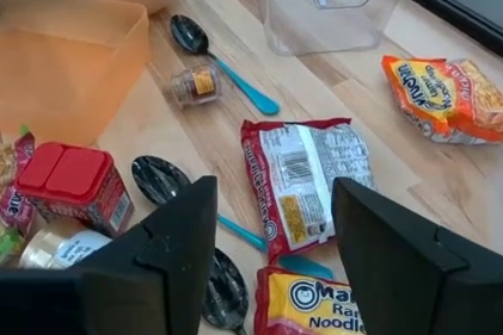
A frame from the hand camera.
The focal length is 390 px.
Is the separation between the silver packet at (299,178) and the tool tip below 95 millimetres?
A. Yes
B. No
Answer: B.
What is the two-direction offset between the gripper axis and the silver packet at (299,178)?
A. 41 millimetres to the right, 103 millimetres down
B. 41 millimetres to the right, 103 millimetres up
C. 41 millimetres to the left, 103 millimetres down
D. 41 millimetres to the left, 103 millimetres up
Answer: A.
